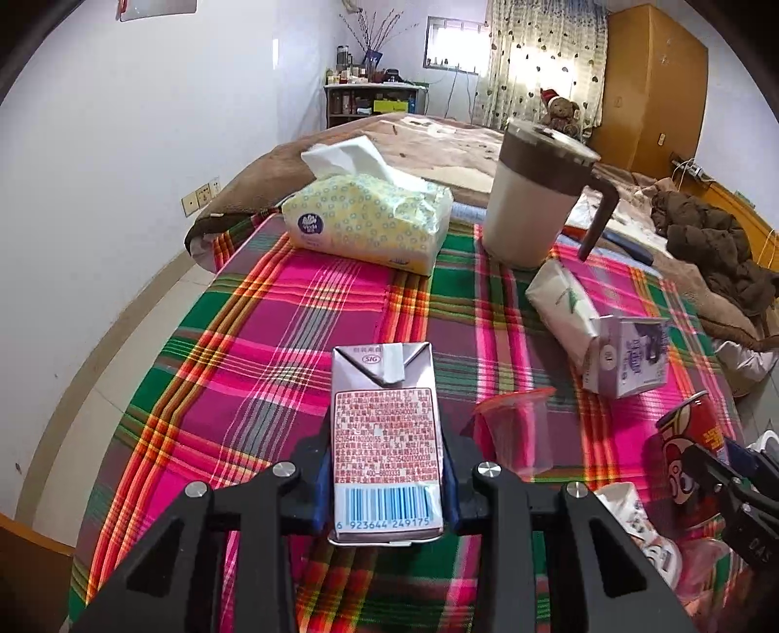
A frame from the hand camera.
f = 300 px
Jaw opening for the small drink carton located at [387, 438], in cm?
About 3.4 centimeters

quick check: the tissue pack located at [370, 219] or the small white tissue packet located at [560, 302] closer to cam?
The small white tissue packet

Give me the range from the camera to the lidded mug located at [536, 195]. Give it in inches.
About 7.9 inches

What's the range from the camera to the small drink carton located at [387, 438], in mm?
About 89 millimeters

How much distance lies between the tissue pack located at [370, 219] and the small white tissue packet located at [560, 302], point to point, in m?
About 0.151 meters

